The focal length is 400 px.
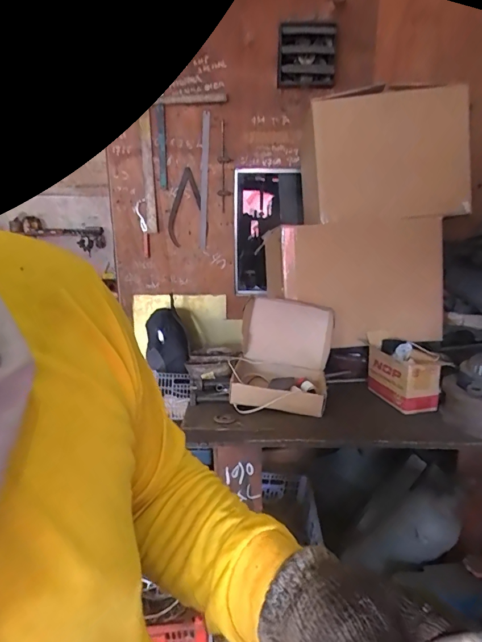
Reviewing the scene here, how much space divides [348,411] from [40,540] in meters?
1.10

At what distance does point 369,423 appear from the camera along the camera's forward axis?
109.3cm

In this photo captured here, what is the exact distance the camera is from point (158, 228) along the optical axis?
1879mm

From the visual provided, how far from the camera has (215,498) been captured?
335 mm

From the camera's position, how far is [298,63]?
162.5 centimetres

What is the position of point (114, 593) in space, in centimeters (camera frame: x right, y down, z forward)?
(-6.1, 13.2, 19.5)

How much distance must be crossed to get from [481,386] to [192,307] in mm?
1309

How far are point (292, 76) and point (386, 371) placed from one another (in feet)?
4.06

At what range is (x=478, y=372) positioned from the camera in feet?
3.50

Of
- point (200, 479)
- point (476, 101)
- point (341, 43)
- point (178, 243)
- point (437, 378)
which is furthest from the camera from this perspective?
point (178, 243)

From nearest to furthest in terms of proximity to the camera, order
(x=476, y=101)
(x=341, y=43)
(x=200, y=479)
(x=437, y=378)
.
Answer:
(x=200, y=479), (x=437, y=378), (x=476, y=101), (x=341, y=43)

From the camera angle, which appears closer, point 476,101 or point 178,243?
point 476,101

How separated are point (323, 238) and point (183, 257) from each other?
0.66 metres

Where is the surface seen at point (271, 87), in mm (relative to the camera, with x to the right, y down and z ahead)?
(129, -971, 1683)

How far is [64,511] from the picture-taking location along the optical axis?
181mm

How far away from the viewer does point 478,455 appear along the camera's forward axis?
3.238 feet

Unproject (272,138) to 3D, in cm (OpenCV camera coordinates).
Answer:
(13.7, -79.2, 175.3)

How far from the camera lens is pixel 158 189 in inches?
72.21

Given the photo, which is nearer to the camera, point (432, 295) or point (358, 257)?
point (432, 295)

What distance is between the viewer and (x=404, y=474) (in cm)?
147.6

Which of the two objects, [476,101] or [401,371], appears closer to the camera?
[401,371]

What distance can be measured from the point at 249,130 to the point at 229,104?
13.6 cm

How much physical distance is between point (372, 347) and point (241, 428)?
1.725 ft
